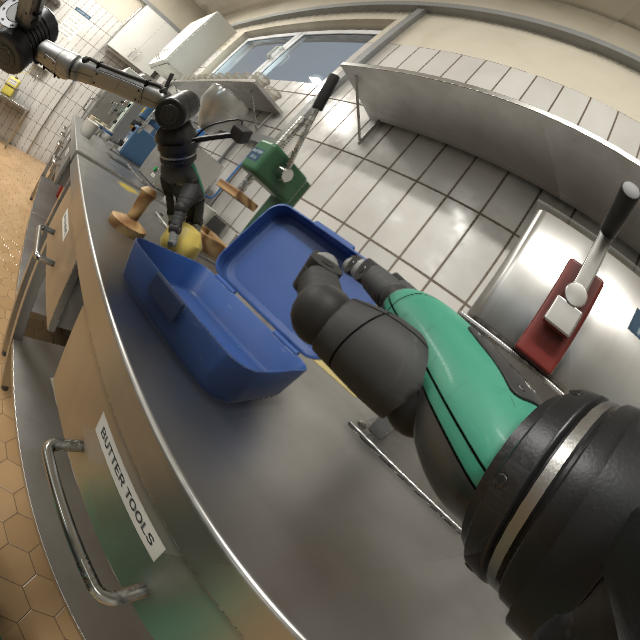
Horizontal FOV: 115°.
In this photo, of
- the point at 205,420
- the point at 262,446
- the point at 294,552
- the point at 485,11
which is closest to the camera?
the point at 294,552

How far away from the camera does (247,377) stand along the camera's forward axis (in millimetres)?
234

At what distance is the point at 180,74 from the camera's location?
2.25 m

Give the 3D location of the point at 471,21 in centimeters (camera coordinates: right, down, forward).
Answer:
(76.3, -150.3, 97.3)

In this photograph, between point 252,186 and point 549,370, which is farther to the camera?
point 252,186

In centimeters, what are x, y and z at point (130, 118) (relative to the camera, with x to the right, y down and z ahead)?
(-140.3, -149.1, 174.3)

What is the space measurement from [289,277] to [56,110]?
4.85 meters

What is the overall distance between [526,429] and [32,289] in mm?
1102

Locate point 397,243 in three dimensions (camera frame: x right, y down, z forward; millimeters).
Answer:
(225, -222, 891)

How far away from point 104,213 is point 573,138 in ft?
3.09

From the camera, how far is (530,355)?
321 millimetres

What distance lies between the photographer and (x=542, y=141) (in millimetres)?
559

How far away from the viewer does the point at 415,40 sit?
109.1 centimetres

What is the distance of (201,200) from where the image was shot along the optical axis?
51.0cm

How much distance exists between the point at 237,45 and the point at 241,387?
3.38 m

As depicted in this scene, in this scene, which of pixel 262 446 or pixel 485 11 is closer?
pixel 262 446

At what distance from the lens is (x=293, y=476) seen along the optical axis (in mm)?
220

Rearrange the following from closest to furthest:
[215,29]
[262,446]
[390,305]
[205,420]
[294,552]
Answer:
[390,305] → [294,552] → [205,420] → [262,446] → [215,29]

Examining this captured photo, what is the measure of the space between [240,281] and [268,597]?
0.38m

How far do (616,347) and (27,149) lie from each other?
5358mm

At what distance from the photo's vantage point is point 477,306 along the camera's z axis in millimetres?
385

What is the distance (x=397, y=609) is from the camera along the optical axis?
5.51 inches

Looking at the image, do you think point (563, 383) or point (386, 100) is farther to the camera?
point (386, 100)
